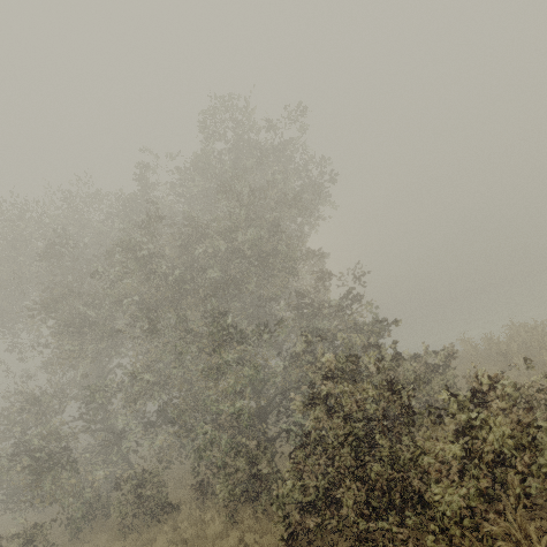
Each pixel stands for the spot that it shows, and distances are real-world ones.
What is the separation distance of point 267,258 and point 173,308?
13.3 feet

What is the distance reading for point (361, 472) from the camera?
771cm

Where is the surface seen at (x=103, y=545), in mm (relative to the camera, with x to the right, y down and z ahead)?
(-6817, 10836, 13728)

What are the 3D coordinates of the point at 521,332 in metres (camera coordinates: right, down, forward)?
(13.88, 3.39, 21.44)

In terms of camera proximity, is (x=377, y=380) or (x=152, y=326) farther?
(x=152, y=326)

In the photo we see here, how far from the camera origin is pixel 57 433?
48.5 ft

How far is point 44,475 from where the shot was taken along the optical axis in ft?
44.0

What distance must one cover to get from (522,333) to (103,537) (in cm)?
2244

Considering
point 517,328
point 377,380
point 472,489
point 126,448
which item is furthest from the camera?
point 517,328

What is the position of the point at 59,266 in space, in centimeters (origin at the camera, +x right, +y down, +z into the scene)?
(-995, -29, 1655)

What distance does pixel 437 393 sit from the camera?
13.5 m

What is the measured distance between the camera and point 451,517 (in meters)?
6.75

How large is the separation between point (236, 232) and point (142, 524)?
13013mm

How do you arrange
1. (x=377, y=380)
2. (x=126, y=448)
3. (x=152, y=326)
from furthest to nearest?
(x=126, y=448)
(x=152, y=326)
(x=377, y=380)

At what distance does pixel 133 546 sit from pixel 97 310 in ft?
32.6

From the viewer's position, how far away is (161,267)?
12067mm

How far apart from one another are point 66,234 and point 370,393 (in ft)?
44.9

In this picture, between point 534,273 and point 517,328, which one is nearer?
point 517,328

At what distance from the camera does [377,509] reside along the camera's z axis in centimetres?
811

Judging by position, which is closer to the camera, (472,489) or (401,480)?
(472,489)

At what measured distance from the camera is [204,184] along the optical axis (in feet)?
51.9

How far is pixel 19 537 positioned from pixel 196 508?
6.45 m
